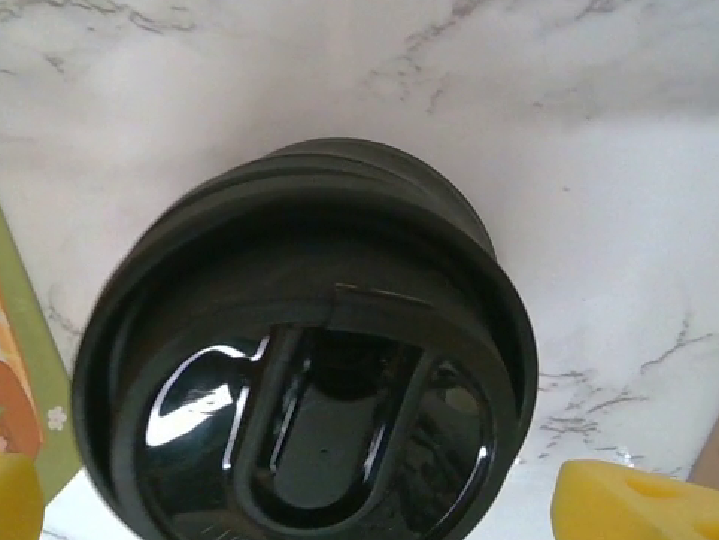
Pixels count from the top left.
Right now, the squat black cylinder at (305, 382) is 16 millimetres from the gripper tips.
